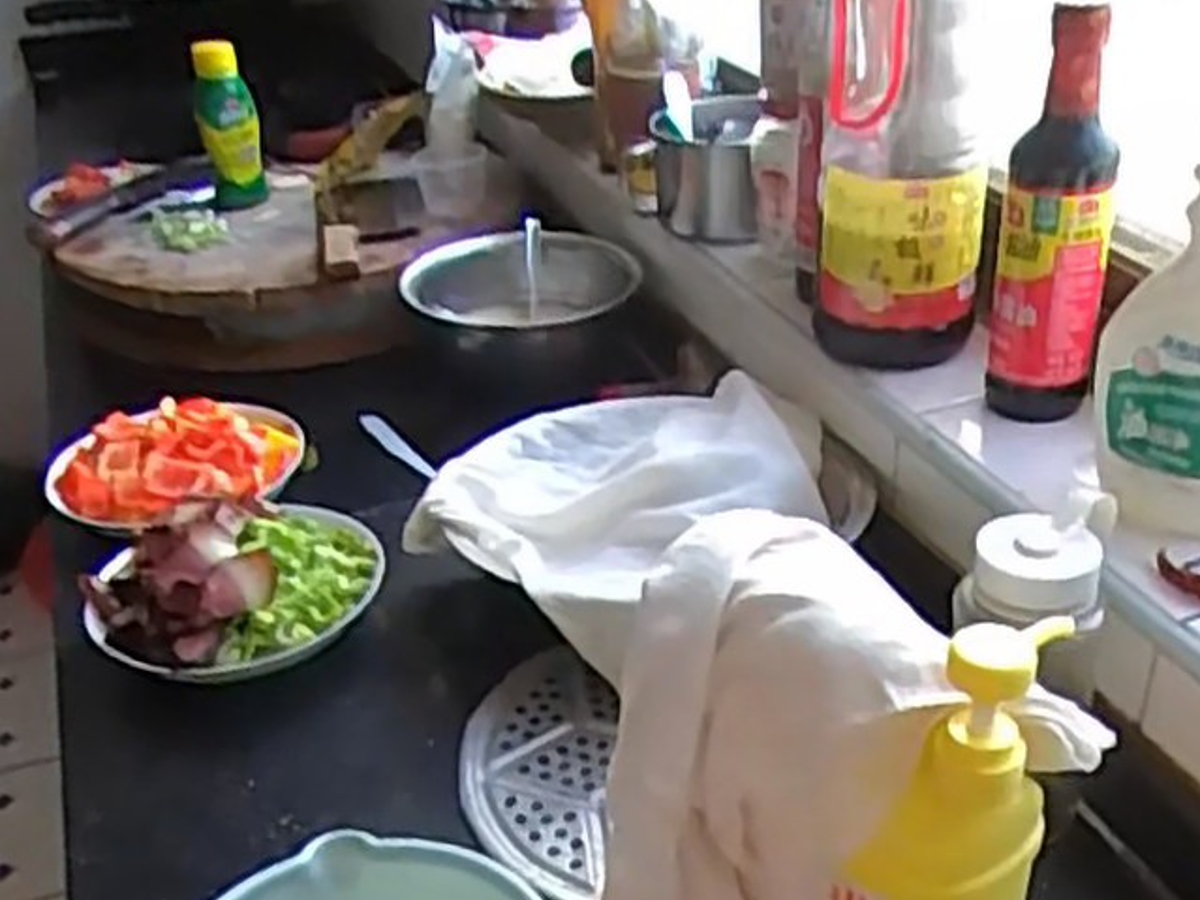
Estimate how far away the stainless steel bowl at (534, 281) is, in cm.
119.7
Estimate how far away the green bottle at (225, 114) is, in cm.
135.1
